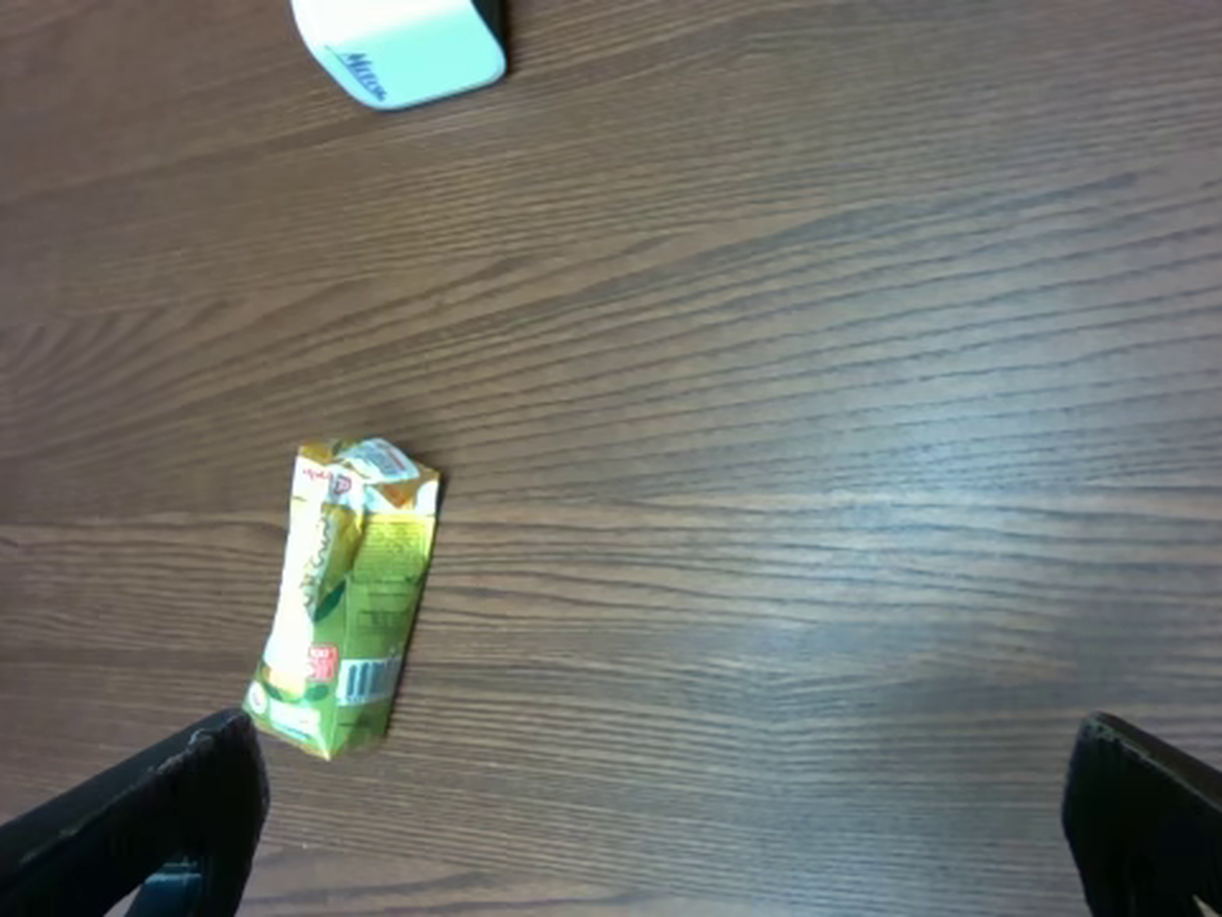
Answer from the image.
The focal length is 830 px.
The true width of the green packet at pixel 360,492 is fifty-eight millimetres.
